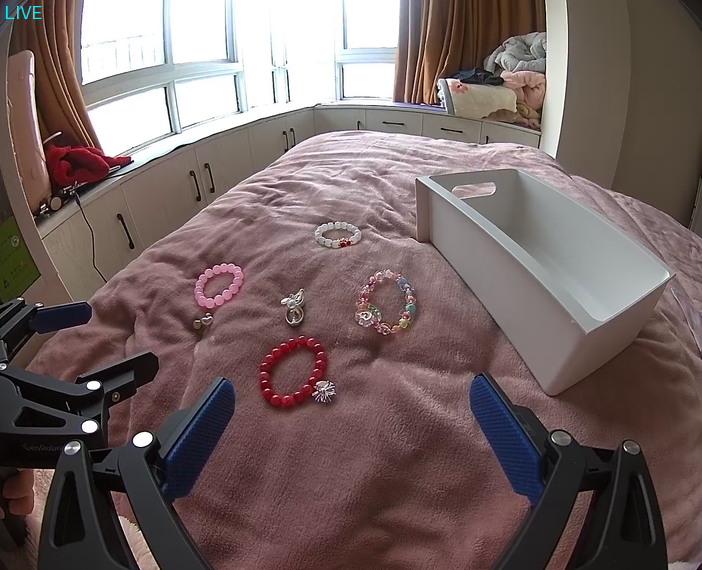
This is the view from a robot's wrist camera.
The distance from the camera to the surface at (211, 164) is 1013 millimeters.
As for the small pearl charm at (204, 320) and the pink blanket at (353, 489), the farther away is the small pearl charm.
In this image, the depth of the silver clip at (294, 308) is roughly 310 millimeters.
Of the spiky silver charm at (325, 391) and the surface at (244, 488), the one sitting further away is the spiky silver charm at (325, 391).
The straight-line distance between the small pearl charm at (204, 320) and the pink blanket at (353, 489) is 236 millimeters.
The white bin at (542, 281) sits 178 millimeters from the camera.
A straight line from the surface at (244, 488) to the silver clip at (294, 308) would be 191 millimeters long.
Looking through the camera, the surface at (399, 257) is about 361 millimeters away.
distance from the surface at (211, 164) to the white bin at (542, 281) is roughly 1197 millimeters
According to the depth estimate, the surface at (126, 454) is 51 millimeters from the camera.
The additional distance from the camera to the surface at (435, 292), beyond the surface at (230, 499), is 155 millimeters.
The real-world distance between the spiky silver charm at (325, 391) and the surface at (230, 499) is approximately 121 millimeters.
